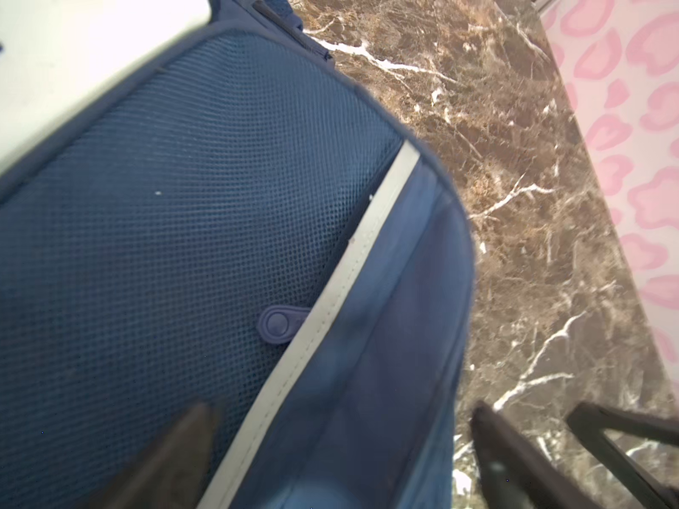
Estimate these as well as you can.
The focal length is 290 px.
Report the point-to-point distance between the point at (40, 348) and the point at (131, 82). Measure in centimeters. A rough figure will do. ~9 cm
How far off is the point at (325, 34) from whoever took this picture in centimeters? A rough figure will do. ~29 cm
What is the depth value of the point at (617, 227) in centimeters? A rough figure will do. ~49 cm
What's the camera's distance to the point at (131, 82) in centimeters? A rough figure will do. ~11 cm
